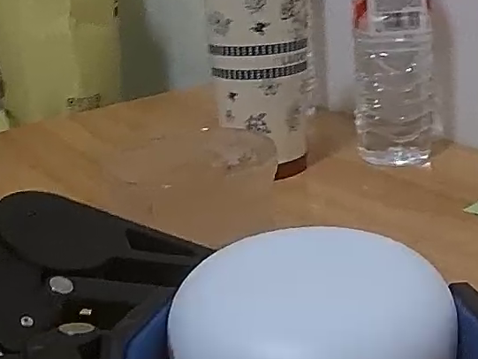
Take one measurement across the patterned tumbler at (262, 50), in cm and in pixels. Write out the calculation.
Physical span ≈ 7.5 cm
Edge pixels: (208, 50), (311, 50)
Apparent span = 311 − 208 = 103 px
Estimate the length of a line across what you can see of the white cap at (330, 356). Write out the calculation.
Physical span ≈ 5.5 cm
Edge pixels: (170, 356), (455, 356)
Apparent span = 455 − 170 = 285 px
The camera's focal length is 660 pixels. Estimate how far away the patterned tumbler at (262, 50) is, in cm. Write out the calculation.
Depth = focal length × physical span ÷ apparent span = 660 × 7.5 ÷ 103 = 48.1 cm
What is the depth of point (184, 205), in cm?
26.2
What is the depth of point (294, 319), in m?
0.115
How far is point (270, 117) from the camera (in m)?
0.478
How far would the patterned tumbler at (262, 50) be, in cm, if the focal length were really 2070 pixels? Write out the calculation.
Depth = focal length × physical span ÷ apparent span = 2070 × 7.5 ÷ 103 = 150.7 cm
